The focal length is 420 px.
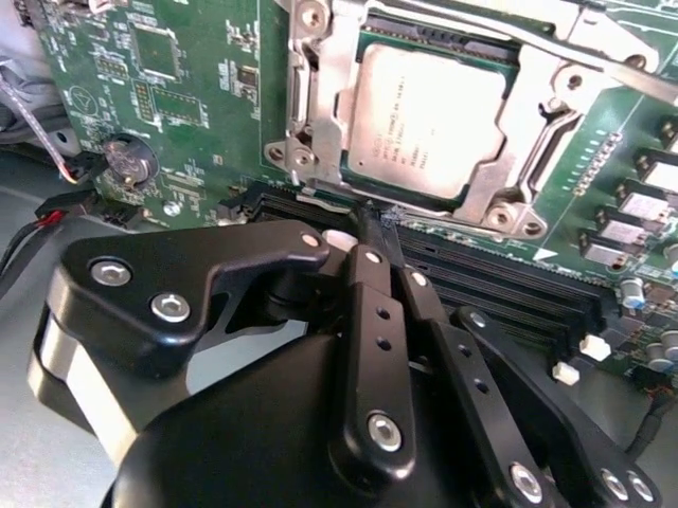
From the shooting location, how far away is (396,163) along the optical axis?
0.133 metres

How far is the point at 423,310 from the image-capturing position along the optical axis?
10.8 centimetres

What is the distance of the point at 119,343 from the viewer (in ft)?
0.220

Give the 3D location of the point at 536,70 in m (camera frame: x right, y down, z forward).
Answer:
(0.050, -0.045, 0.104)

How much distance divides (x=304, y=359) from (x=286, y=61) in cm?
9.5

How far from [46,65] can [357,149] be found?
0.152 metres

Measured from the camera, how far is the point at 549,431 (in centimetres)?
9.2

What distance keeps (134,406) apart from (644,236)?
5.82 inches

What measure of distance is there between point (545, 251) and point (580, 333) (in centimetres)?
3.5

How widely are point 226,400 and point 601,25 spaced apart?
0.376 feet

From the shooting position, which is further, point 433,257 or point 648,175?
point 433,257

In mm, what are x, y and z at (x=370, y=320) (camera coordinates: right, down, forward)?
(7, 14, 86)

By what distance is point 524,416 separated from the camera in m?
0.097

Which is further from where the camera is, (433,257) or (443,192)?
(433,257)

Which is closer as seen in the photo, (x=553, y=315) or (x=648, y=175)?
(x=648, y=175)

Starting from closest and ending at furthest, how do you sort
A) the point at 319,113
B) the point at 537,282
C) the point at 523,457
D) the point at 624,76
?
1. the point at 523,457
2. the point at 624,76
3. the point at 319,113
4. the point at 537,282

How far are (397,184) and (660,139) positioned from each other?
0.073m

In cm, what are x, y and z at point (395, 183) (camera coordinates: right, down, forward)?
(1.9, -2.2, 13.8)

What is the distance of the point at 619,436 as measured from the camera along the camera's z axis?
164 millimetres

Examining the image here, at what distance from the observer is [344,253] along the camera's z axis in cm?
12.2

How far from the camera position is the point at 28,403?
0.147 meters

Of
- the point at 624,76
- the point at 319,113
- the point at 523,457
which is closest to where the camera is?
the point at 523,457

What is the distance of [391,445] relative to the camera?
0.198 ft
